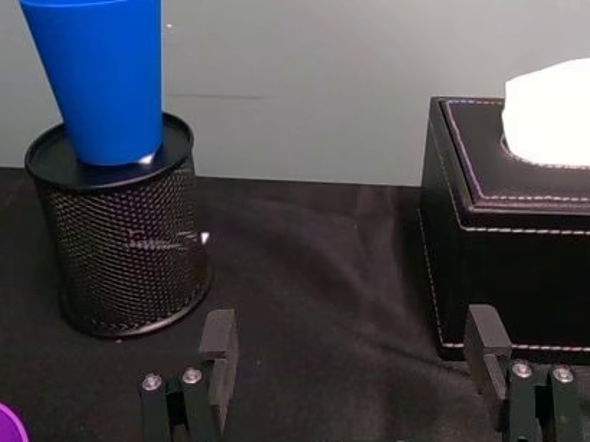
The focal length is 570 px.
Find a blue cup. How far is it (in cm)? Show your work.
Position in the image: (95, 28)
Edges: (46, 72), (159, 70)
Apparent span = √((159 − 46)² + (72 − 70)²) = 113 px
True span ≈ 5.0 cm
Depth = focal length × true span / apparent span = 570 × 5.0 / 113 = 25.2 cm
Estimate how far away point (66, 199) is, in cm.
26.1
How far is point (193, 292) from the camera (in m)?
0.319
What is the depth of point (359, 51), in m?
0.662
